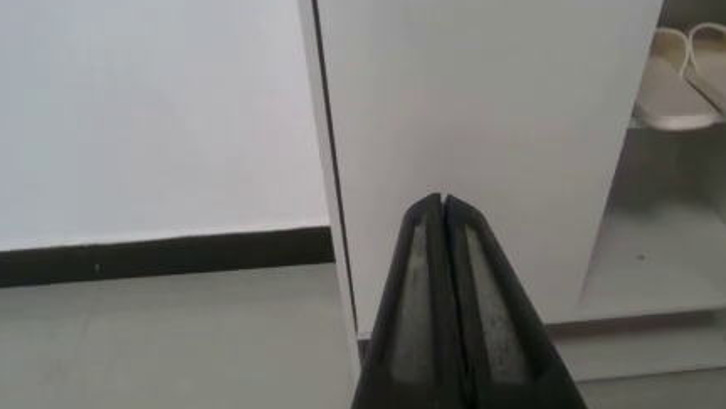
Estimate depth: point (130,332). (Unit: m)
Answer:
0.729 m
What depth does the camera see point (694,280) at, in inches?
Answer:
22.9 in
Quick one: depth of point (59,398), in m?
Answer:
0.669 m
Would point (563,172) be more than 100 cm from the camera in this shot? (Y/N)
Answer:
N
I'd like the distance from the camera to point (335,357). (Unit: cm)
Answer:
68.1 cm
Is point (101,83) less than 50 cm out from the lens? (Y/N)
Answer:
N
